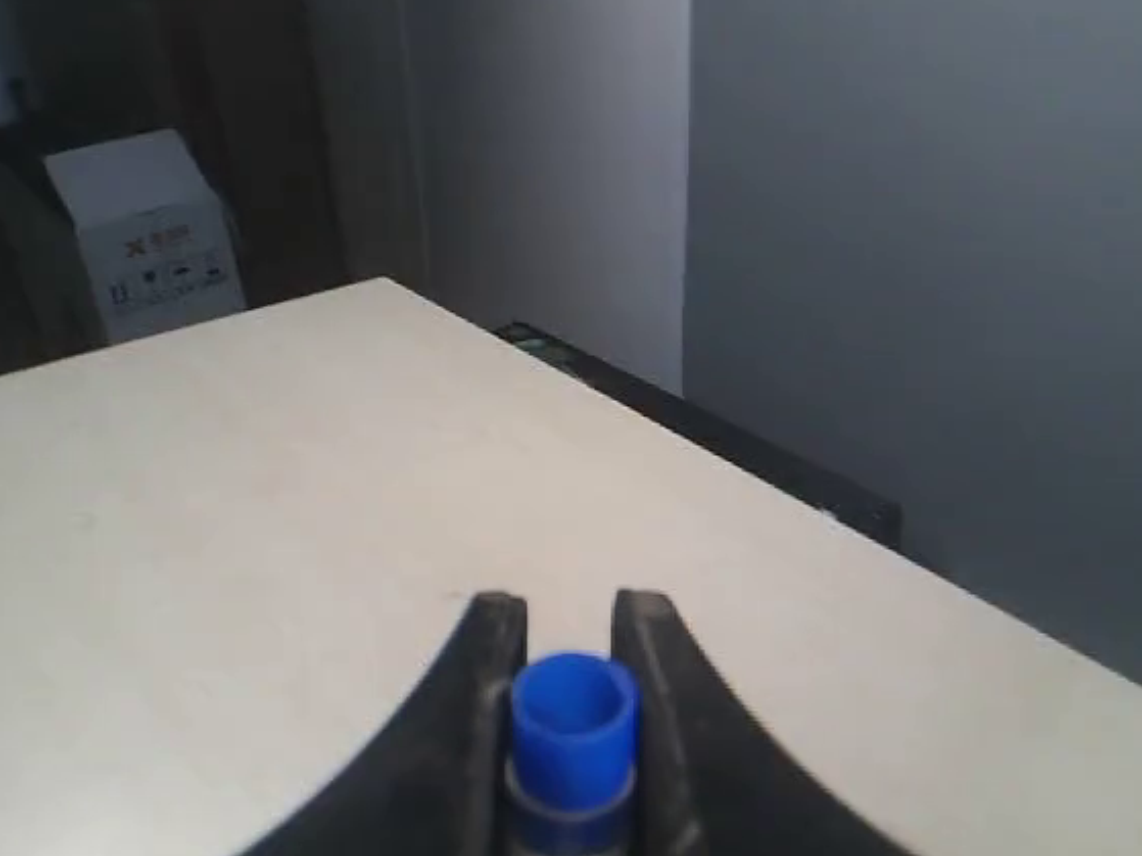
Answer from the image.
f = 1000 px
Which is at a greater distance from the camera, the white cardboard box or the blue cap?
the white cardboard box
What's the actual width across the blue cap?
about 1.1 cm
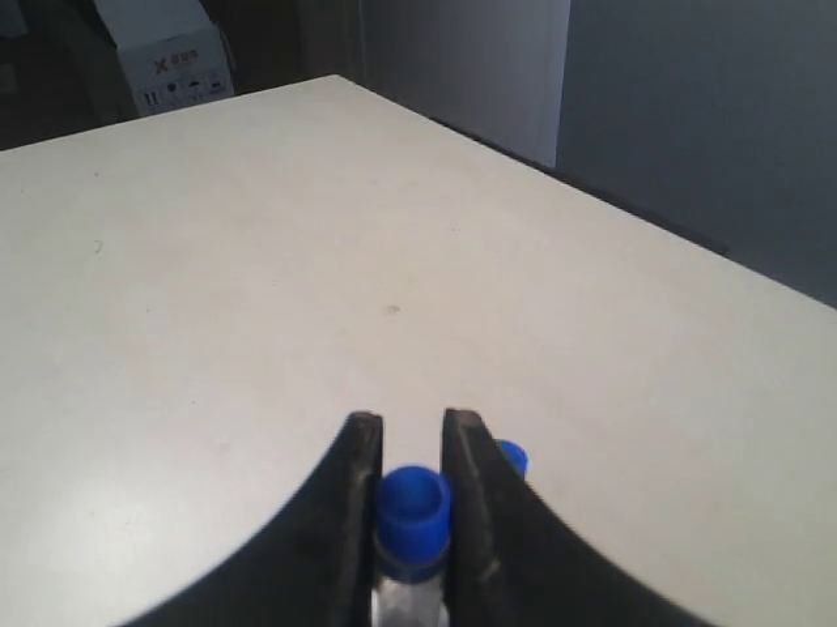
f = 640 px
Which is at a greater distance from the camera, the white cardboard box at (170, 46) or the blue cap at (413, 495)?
the white cardboard box
